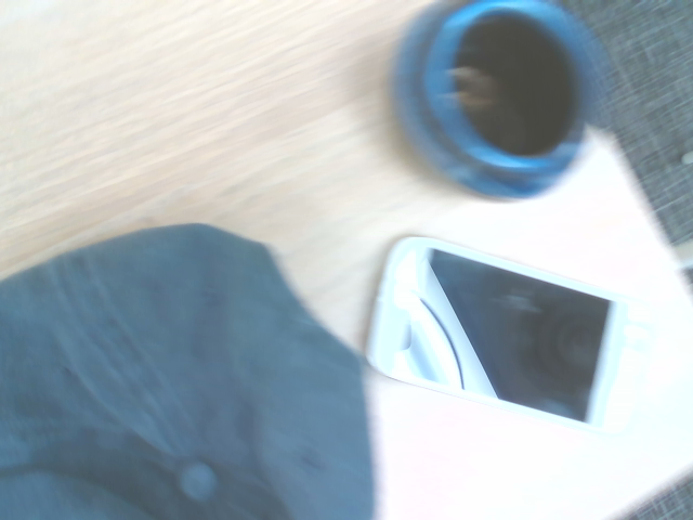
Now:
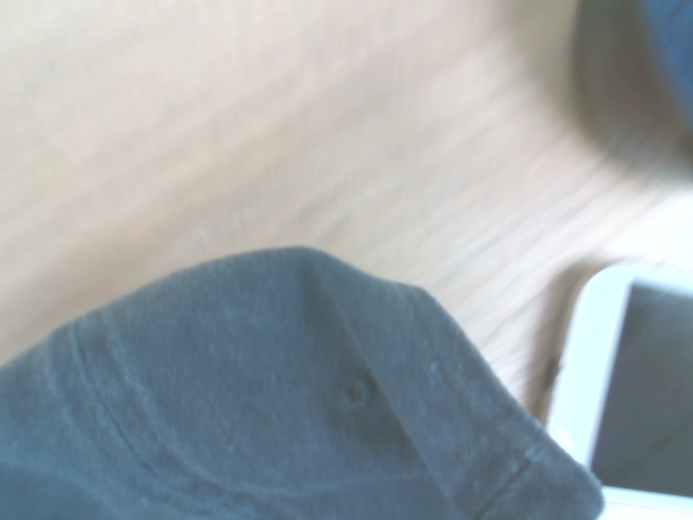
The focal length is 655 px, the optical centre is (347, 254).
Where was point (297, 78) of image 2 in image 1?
[234, 110]
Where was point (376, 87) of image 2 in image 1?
[281, 119]
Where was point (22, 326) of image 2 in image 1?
[57, 239]
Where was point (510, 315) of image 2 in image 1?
[354, 266]
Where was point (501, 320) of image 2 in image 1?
[349, 268]
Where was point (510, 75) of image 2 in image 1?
[363, 120]
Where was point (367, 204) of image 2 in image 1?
[270, 188]
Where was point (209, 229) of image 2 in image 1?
[173, 193]
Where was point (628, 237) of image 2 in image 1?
[432, 225]
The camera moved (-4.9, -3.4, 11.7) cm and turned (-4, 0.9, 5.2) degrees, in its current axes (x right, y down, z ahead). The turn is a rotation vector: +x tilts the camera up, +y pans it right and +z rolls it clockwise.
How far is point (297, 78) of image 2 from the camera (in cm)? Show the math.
Match in image 1: (234, 110)
Lens distortion: small
Without the rotation = (234, 110) rotated by (4, -0.9, -5.2) degrees = (206, 72)
Parallax in x = 206 - 297 = -91 px
Pixels from centre = 206 - 347 = -141 px
Depth = (focal length * move right - pixels from centre * move ahead) / parallax = (655 * (-4.9) - (-141) * 11.7) / (-91) = (-3209.5 - (-1649.7)) / (-91) = -1559.8 / (-91) = 17.1 cm
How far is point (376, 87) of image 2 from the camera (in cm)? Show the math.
Match in image 1: (281, 119)
Lens distortion: small
Without the rotation = (281, 119) rotated by (4, -0.9, -5.2) degrees = (255, 78)
Parallax in x = 255 - 376 = -121 px
Pixels from centre = 255 - 347 = -92 px
Depth = (focal length * move right - pixels from centre * move ahead) / parallax = (655 * (-4.9) - (-92) * 11.7) / (-121) = (-3209.5 - (-1076.4)) / (-121) = -2133.1 / (-121) = 17.6 cm
